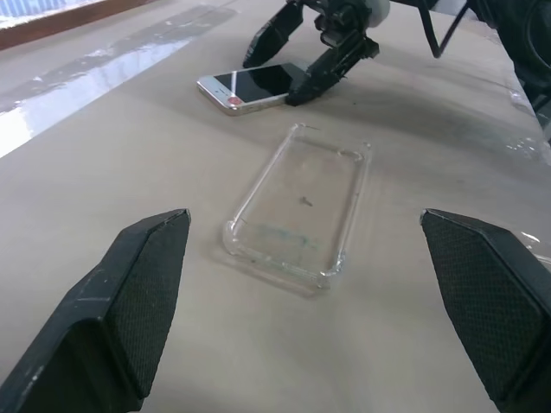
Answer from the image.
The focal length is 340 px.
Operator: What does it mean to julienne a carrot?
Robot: Cut it into thin matchstick strips
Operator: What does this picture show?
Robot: A clear phone case lies on a light tabletop between two dark gripper fingers, with a phone and another black robotic gripper behind it.
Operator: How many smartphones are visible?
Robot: One
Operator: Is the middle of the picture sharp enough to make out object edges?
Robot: Yes, fairly sharp
Operator: What's the camera's distance to the case @ 301,202, in centimetres?
Robot: 18.9
